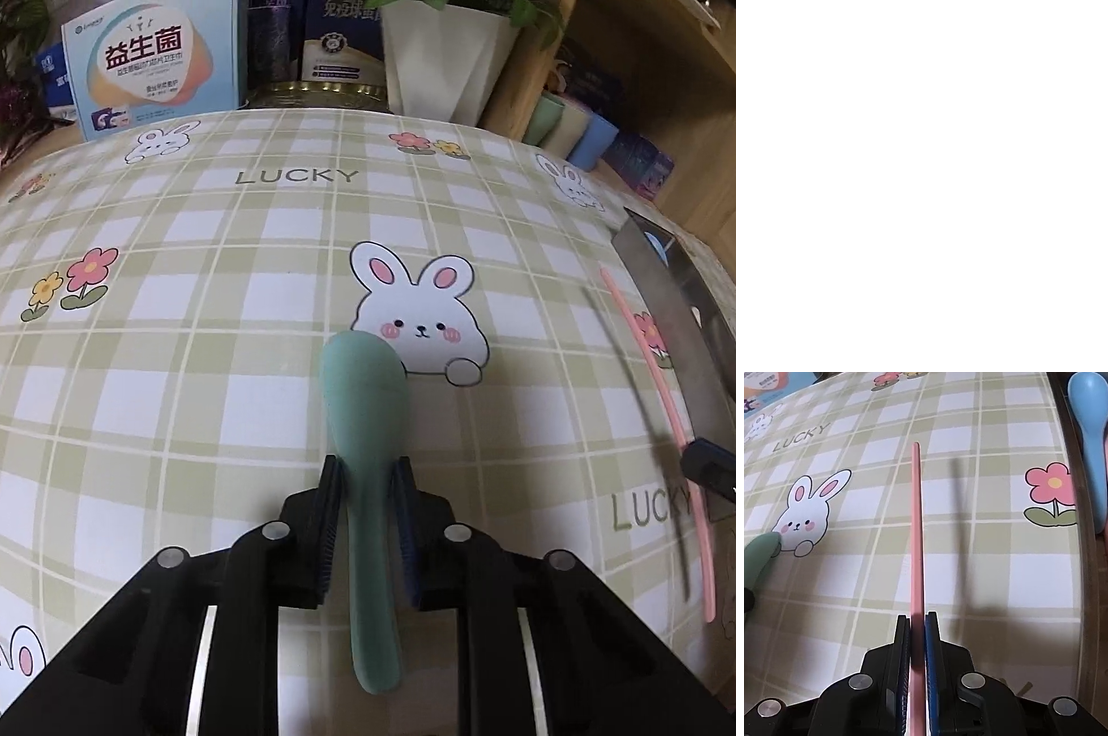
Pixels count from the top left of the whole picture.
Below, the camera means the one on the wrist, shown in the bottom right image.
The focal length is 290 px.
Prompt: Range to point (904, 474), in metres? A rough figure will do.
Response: 0.22

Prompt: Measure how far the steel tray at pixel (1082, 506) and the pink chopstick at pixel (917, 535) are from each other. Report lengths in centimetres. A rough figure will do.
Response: 8

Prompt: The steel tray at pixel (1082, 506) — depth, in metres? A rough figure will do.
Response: 0.12

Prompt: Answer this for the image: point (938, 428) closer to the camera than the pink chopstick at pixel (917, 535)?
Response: Nope

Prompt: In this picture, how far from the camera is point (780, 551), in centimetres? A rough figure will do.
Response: 23

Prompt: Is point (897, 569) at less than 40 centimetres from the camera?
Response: Yep

